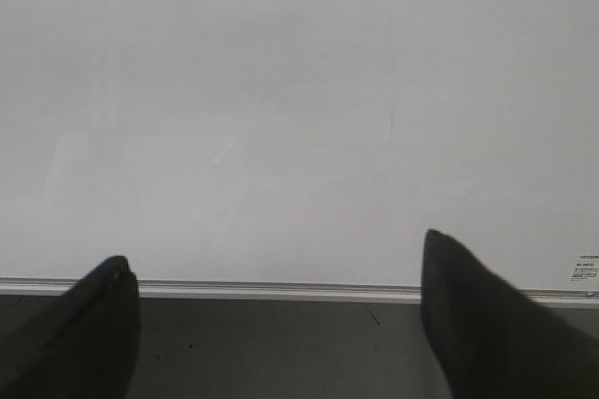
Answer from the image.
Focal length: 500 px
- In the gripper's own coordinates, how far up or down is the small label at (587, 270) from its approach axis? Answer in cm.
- It's 14.9 centimeters down in the gripper's frame.
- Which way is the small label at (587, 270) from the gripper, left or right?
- Easy: right.
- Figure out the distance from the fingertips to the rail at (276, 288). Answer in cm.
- I'd put it at 29.5 centimeters.
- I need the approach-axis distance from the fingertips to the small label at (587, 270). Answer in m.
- 0.233 meters.
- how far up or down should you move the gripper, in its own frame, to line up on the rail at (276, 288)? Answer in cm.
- Go 17.2 centimeters down.
